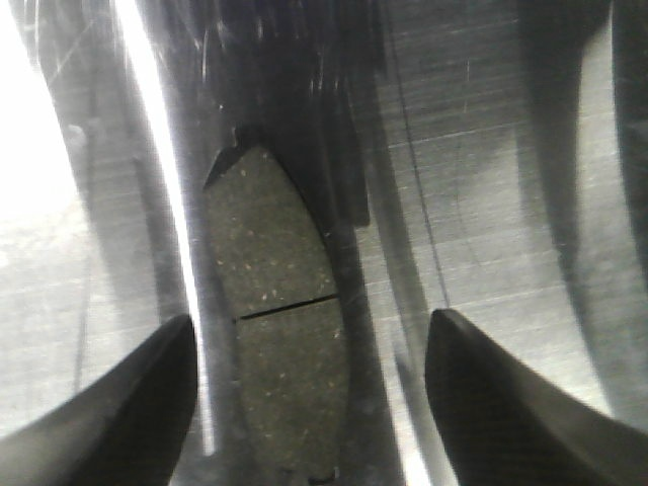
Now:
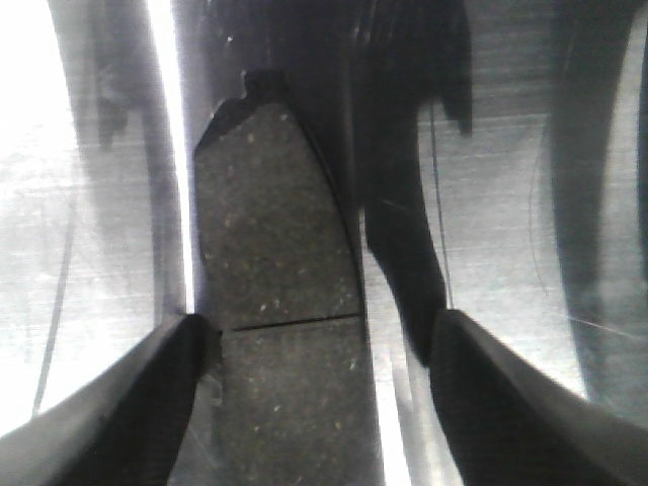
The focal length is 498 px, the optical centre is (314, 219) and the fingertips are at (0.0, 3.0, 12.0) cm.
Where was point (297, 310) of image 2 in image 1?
[290, 296]
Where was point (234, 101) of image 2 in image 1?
[228, 149]
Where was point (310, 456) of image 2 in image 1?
[312, 411]
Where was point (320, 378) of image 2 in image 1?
[313, 347]
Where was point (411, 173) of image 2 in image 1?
[386, 183]
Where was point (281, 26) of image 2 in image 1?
[258, 93]
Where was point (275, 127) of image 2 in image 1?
[260, 163]
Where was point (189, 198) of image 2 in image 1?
[188, 226]
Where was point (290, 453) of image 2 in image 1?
[296, 411]
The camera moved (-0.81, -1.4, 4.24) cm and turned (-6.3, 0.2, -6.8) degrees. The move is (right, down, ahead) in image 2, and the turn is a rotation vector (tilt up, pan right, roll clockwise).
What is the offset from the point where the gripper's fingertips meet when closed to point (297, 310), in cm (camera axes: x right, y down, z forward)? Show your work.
In image 1: (290, 296)
Lens distortion: small
With the camera's turn undone = (290, 296) rotated by (6.3, -0.2, 6.8) degrees = (283, 237)
Disparity in y = 237 − 310 = -73 px
Pixels from centre = 237 − 219 = 18 px
Depth = (focal length × move down − pixels from centre × move ahead) / disparity = (498 × (-1.4) − 18 × 4.24) / (-73) = (-697.2 − 76.32) / (-73) = -773.52 / (-73) = 10.6 cm
Right of the camera = (x − centre x) × depth / focal length = (297 − 314) × 10.6 / 498 = -0.4 cm
Down from the camera = (y − centre y) × depth / focal length = (310 − 219) × 10.6 / 498 = 1.9 cm
From the fingertips = (right, down, depth) − fingertips = (-0.4, 1.9, 10.6) − (0.0, 3.0, 12.0) = (-0.4, -1.1, -1.4) cm
Between the fingers? maybe
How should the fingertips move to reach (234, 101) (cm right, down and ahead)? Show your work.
In image 1: (228, 149)
Lens distortion: small, but there's too little parallax to triangulate reliably
Estimated depth ≈ 10.8 cm
Right of the camera = (x − centre x) × depth / focal length = (234 − 314) × 10.8 / 498 = -1.7 cm
Down from the camera = (y − centre y) × depth / focal length = (101 − 219) × 10.8 / 498 = -2.6 cm
From the fingertips = (right, down, depth) − fingertips = (-1.7, -2.6, 10.8) − (0.0, 3.0, 12.0) = (-1.7, -5.6, -1.2) cm
Between the fingers? no
